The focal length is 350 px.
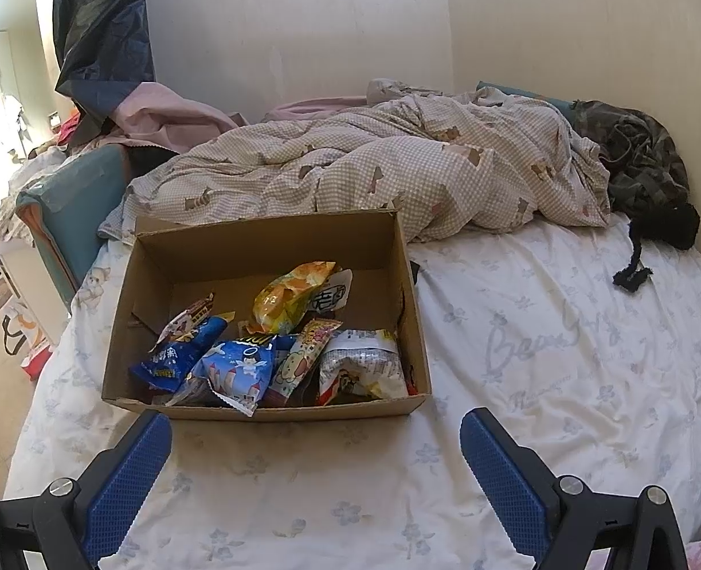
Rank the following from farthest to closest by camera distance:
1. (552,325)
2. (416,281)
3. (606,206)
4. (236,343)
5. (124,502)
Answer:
(606,206) > (416,281) > (552,325) > (236,343) > (124,502)

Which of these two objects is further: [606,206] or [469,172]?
[606,206]

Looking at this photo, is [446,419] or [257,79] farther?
[257,79]

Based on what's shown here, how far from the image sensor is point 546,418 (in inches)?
11.28

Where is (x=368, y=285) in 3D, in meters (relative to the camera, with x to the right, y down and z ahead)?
(0.021, 0.000, 0.411)

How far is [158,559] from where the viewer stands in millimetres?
192

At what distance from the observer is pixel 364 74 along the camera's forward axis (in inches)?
60.45

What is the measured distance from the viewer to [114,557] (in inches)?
7.22

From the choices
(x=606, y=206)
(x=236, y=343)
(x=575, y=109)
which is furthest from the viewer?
(x=575, y=109)

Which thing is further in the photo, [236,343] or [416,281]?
[416,281]

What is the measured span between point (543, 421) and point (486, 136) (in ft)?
1.777

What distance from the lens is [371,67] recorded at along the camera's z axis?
1.518 metres

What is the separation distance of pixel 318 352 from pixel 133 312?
0.196m

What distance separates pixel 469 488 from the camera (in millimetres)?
249

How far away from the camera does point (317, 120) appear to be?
77.9 centimetres

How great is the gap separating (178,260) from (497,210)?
49.5 cm

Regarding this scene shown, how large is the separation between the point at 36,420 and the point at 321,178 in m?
0.592

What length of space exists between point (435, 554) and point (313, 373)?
19.0cm

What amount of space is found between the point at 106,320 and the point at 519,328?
1.934ft

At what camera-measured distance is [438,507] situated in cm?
24.1

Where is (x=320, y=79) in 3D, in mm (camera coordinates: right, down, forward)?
(-121, -1004, 1516)

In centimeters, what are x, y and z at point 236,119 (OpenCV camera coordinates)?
(-41.2, -63.1, 117.7)

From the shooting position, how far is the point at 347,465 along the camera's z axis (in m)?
0.282
